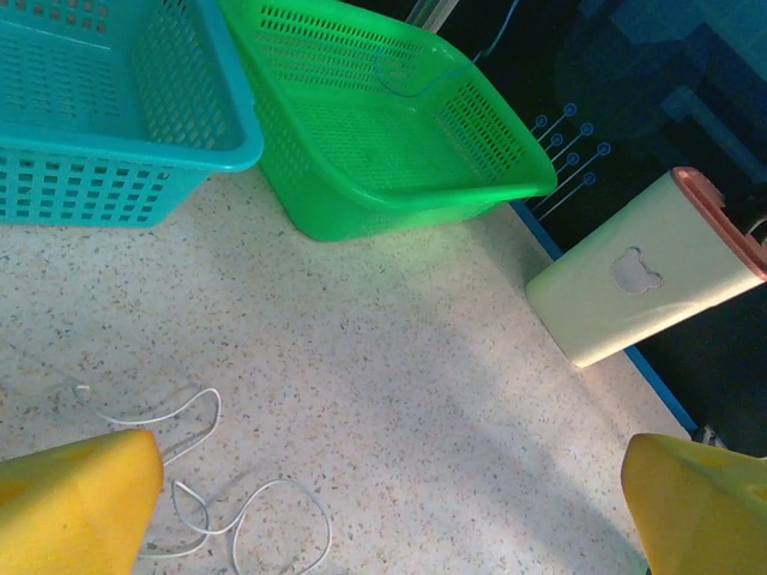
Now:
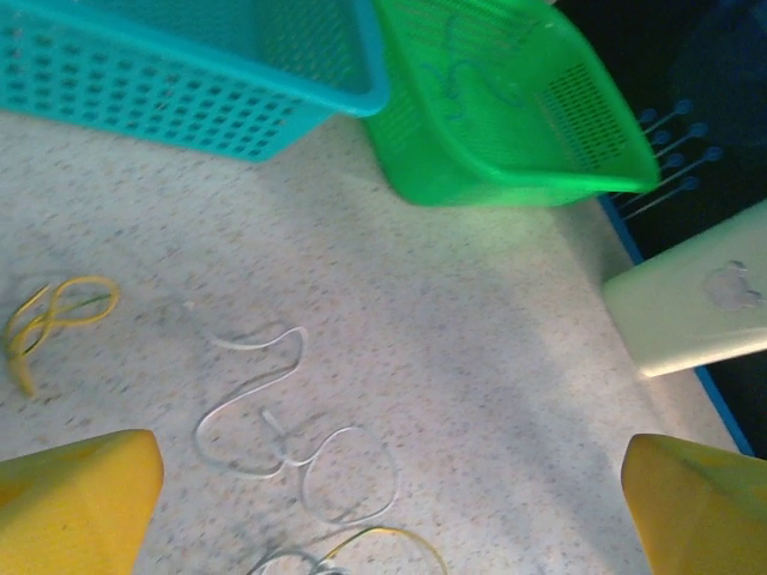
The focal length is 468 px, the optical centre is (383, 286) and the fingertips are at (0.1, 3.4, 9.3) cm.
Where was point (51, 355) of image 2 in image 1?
out of view
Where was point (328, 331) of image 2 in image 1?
[245, 385]
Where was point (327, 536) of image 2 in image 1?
out of view
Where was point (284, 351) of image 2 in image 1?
[198, 415]
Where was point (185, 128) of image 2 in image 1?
[59, 207]
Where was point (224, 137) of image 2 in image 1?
[104, 209]
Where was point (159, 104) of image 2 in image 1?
[23, 189]
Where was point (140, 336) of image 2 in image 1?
[31, 431]
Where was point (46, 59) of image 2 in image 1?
out of view
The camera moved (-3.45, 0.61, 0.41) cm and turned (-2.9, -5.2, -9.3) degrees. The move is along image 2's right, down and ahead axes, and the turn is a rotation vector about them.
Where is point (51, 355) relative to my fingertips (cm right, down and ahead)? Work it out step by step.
In image 1: out of view, so can't triangulate
Depth: about 21.9 cm
Right of the camera: about -15.8 cm
Down from the camera: about 3.3 cm
From the fingertips = (right, down, depth) - fingertips = (-15.8, 3.3, 21.9) - (0.1, 3.4, 9.3) = (-15.9, -0.1, 12.6) cm
Is that point where the fingertips would close? no
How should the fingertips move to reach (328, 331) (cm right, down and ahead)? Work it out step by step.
In image 1: (245, 385)
Lens distortion: small
Corrected for the turn = (245, 385) rotated by (2.9, 5.2, 9.3) degrees = (279, 339)
Shift in x = 279 - 328 = -49 px
Pixels from centre = 279 - 383 = -104 px
Depth = (focal length * move right - pixels from centre * move ahead) / shift = (468 * (-3.45) - (-104) * 0.41) / (-49) = (-1614.6 - (-42.64)) / (-49) = -1571.96 / (-49) = 32.1 cm
Right of the camera = (x - centre x) * depth / focal length = (328 - 383) * 32.1 / 468 = -3.8 cm
Down from the camera = (y - centre y) * depth / focal length = (331 - 286) * 32.1 / 468 = 3.1 cm
From the fingertips = (right, down, depth) - fingertips = (-3.8, 3.1, 32.1) - (0.1, 3.4, 9.3) = (-3.9, -0.3, 22.8) cm
Is that point where the fingertips would close? no
